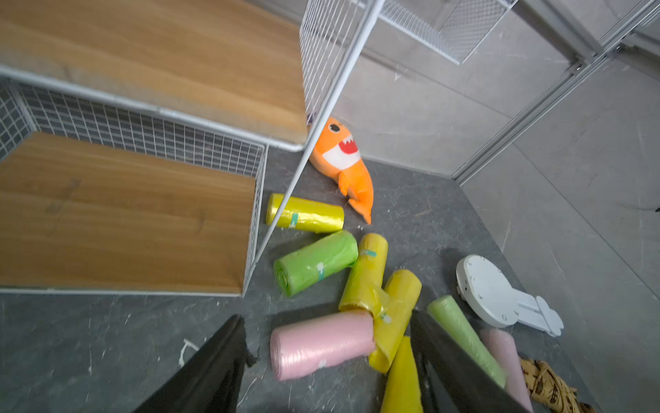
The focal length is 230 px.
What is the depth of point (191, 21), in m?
0.16
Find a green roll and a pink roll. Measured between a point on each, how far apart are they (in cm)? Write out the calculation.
Green roll: pixel (310, 264), depth: about 32.4 cm
Pink roll: pixel (312, 345), depth: about 27.1 cm
Difference in the image plane: about 7.5 cm
Depth difference = 32.4 - 27.1 = 5.3 cm
Straight-line distance = sqrt(difference in the image plane^2 + depth difference^2) = sqrt(7.5^2 + 5.3^2) = 9.2 cm
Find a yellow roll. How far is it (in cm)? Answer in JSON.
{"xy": [308, 215], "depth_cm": 38.4}
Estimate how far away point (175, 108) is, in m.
0.12
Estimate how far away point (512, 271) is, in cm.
62.0
